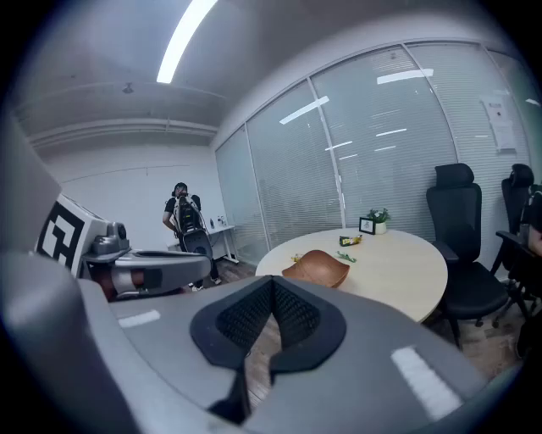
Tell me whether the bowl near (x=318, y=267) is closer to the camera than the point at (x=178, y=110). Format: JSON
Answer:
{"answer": true}
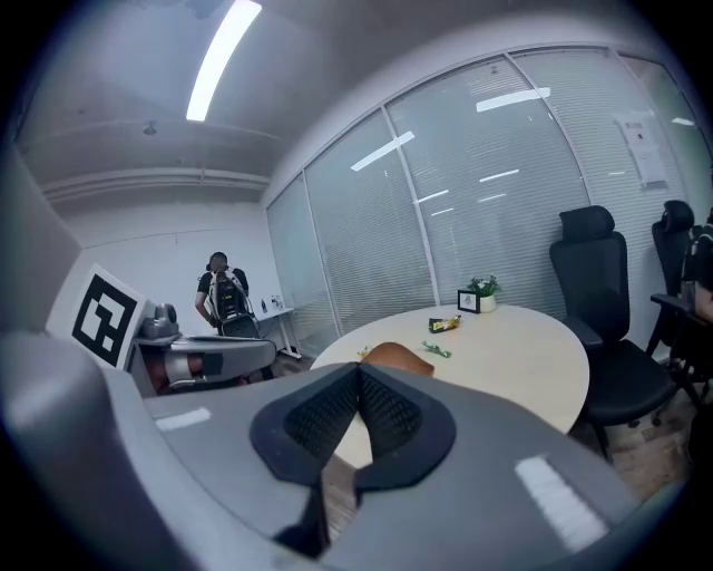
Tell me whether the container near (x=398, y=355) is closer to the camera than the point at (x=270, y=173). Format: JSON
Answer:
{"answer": true}
